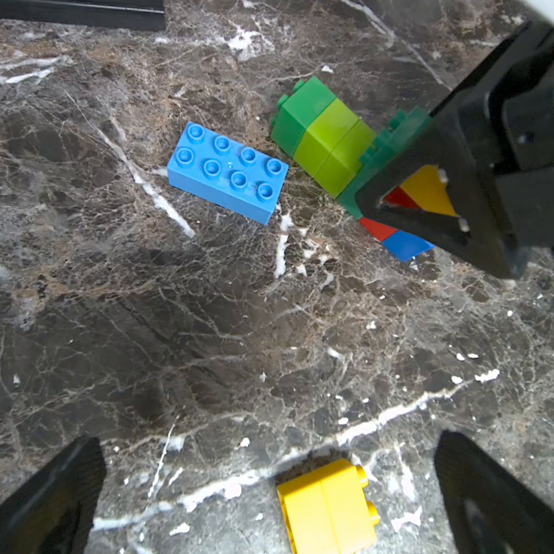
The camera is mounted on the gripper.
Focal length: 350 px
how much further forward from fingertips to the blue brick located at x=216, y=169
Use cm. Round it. 13
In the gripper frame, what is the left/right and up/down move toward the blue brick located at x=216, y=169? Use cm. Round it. left 3, up 4
